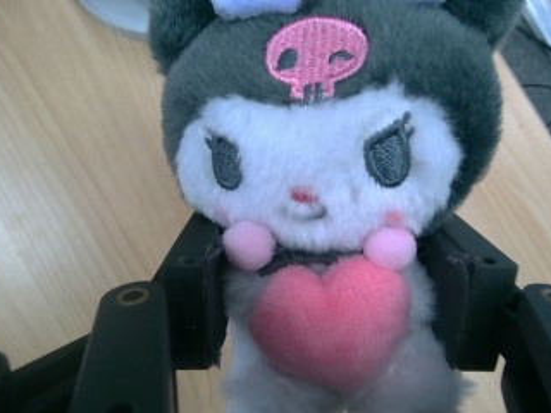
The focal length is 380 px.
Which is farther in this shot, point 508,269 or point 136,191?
point 136,191

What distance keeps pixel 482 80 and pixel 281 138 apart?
3.7 centimetres

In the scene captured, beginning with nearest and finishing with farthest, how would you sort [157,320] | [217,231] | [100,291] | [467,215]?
[157,320]
[217,231]
[100,291]
[467,215]

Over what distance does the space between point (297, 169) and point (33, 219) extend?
30.4 centimetres

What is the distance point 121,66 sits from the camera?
31.4 cm

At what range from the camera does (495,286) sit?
69mm

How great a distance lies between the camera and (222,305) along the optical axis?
0.266 ft

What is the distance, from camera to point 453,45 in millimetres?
64

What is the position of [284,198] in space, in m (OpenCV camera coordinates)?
(0.002, -0.002, 0.073)

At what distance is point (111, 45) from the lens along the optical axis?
31.5 cm

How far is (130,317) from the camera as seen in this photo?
0.204ft

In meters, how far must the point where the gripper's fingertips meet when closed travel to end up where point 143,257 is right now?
0.228

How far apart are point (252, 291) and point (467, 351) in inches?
1.75

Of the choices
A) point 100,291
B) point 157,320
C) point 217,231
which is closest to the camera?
point 157,320

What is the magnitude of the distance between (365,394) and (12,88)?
0.356 m

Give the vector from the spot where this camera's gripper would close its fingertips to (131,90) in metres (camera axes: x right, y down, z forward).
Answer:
(-0.131, -0.103, 0.201)

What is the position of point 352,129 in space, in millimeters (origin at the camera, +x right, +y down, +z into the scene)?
(14, -14, 68)

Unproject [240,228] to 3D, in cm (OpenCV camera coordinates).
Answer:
(-0.7, 0.4, 7.7)

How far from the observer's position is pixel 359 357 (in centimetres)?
6.9

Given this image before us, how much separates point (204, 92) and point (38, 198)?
29.1 centimetres

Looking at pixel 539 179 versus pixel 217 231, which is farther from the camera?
pixel 539 179

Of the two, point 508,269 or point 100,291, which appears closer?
point 508,269

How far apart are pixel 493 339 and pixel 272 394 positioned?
0.045m

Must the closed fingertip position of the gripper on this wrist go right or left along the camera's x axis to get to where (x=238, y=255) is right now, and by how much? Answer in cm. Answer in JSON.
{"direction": "left", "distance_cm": 2.0}

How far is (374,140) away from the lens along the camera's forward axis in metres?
0.068

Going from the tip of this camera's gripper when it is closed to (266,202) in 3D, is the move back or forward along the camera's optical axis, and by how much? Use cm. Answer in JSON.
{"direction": "back", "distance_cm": 3.8}

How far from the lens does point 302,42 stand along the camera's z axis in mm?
67
